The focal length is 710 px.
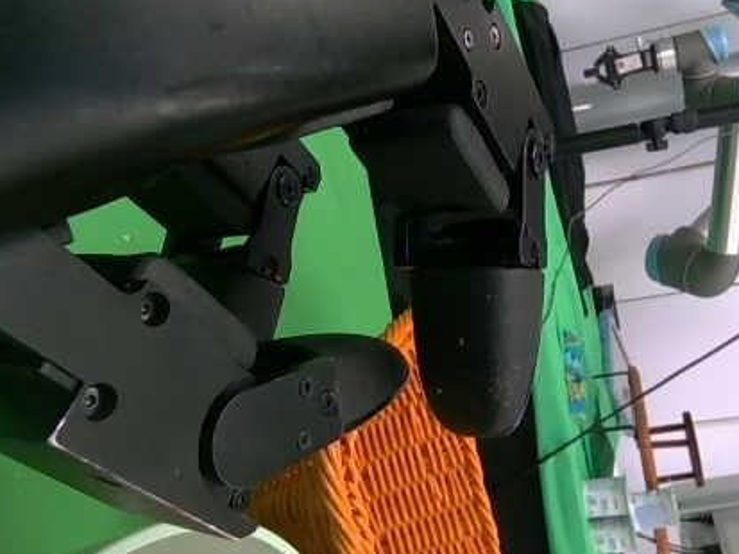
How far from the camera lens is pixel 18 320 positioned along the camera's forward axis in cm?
7.5

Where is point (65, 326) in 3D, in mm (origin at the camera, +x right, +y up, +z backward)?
(-32, -5, -79)

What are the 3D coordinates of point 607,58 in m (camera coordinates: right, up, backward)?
(0.472, 0.436, -1.337)

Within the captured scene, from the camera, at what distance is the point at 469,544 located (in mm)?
458

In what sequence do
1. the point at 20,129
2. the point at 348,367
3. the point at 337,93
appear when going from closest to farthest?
the point at 20,129, the point at 337,93, the point at 348,367

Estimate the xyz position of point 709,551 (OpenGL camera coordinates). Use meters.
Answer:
(0.664, -0.540, -1.298)

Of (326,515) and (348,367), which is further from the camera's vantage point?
(326,515)

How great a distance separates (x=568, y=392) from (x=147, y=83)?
92.6 cm

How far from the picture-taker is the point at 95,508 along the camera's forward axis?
27.9cm

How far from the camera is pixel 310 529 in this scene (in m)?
0.286

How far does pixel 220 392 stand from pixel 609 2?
1894 mm

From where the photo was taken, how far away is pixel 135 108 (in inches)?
2.57

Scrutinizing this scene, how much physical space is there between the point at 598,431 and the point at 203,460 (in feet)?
3.547

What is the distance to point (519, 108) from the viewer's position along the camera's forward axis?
130 mm

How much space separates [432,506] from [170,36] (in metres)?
0.429

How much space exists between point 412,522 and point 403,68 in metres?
0.406

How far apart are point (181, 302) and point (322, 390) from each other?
0.031m

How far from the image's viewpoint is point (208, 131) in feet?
0.238

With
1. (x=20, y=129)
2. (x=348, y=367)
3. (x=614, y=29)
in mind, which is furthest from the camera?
(x=614, y=29)

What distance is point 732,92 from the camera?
1.258m

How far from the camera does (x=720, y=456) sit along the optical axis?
1.908 meters

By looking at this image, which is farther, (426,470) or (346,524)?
(426,470)

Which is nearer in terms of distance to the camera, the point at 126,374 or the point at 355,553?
the point at 126,374
